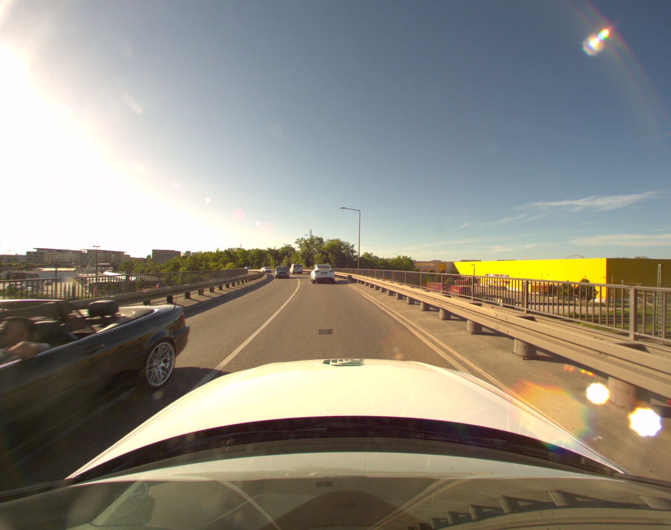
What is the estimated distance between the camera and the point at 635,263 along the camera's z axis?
75904 mm

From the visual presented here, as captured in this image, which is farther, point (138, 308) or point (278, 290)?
point (278, 290)

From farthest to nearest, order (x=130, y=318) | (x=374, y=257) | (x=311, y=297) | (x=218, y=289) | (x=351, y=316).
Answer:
(x=374, y=257) → (x=218, y=289) → (x=311, y=297) → (x=351, y=316) → (x=130, y=318)

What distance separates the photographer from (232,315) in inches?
313

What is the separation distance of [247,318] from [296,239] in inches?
2589

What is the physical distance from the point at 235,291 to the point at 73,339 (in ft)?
44.4

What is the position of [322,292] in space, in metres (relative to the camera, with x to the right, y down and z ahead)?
(-0.99, 1.60, 13.90)

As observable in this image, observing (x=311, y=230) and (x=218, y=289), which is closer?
(x=218, y=289)

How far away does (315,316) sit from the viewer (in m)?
7.44

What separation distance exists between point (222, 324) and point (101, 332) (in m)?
3.91

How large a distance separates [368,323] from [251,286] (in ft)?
47.2

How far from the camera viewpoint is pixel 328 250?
60474mm

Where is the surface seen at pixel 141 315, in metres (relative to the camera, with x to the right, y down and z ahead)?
(-2.67, 0.69, 3.37)

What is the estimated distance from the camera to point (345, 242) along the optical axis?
6295 centimetres

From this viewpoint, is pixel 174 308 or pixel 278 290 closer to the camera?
pixel 174 308

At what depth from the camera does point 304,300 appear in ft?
36.7

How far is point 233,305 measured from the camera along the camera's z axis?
9.94 m

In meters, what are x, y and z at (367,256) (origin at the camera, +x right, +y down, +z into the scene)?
(8.30, -2.12, 75.30)

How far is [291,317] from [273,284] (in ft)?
45.0

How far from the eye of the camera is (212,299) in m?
11.8

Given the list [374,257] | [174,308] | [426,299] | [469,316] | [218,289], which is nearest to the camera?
[174,308]

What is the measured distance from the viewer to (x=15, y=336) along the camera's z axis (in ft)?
9.82

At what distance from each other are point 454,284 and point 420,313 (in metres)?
5.11
